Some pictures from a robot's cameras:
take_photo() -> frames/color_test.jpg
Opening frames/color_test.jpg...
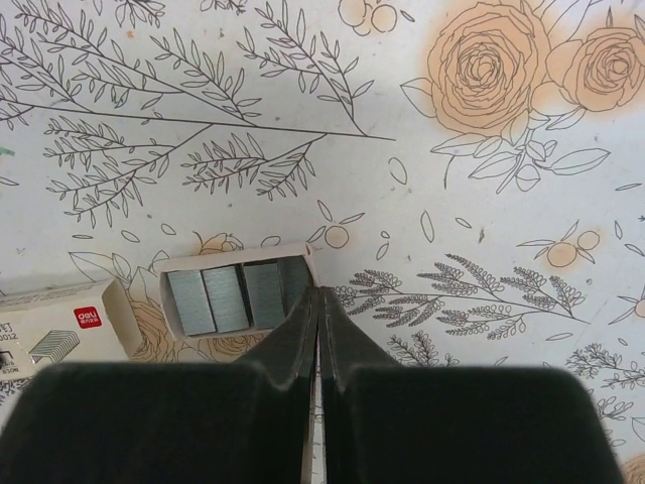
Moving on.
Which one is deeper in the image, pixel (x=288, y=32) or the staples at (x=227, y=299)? The staples at (x=227, y=299).
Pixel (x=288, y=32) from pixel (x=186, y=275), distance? Approx. 9.1 centimetres.
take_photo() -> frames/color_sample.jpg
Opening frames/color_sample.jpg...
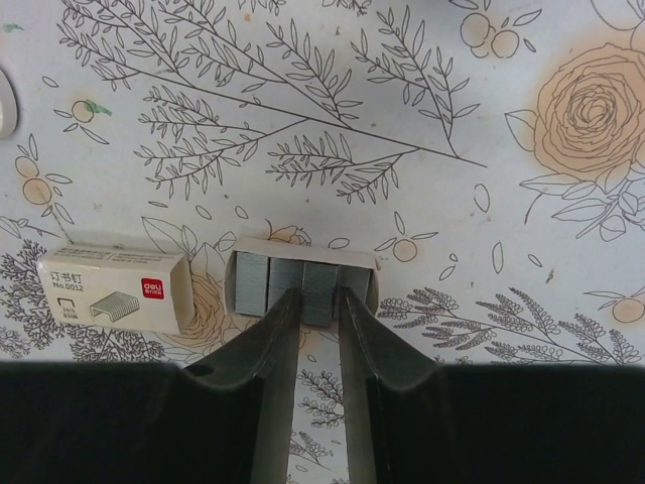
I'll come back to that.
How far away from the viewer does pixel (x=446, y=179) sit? Approx. 14.1 centimetres.
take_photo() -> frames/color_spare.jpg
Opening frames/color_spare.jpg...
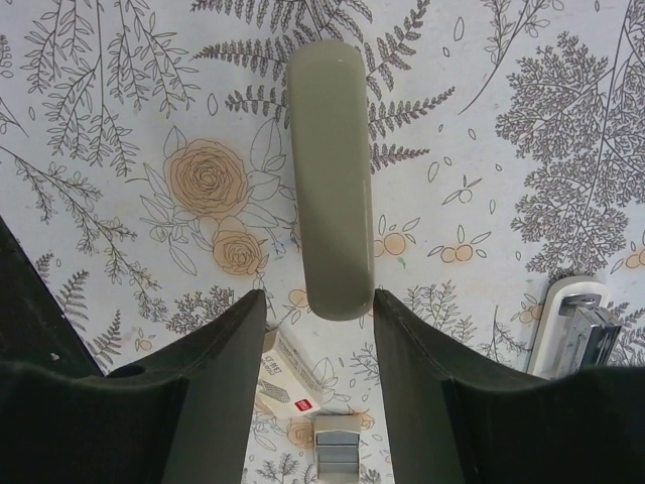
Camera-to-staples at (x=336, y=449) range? Approx. 26.2 centimetres.
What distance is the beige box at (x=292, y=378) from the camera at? Approx. 22.5 centimetres.
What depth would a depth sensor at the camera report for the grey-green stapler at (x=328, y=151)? Approx. 14.1 centimetres.
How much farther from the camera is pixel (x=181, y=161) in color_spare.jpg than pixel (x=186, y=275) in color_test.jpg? 4.3 centimetres.
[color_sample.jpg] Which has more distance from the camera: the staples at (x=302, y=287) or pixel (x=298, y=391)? Pixel (x=298, y=391).
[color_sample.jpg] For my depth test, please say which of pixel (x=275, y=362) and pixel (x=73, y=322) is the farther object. Pixel (x=73, y=322).
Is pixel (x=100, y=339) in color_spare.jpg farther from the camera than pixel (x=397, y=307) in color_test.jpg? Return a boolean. True
